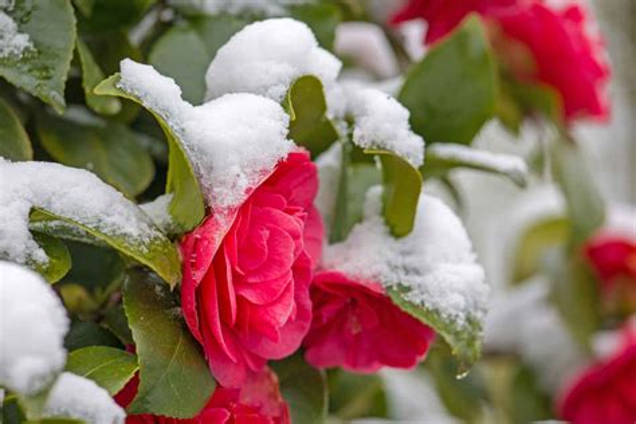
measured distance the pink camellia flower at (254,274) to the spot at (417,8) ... 27.8 centimeters.
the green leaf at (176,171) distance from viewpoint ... 50.7 centimeters.
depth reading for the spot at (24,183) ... 48.1 centimeters.
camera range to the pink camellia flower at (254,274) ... 49.3 centimeters.
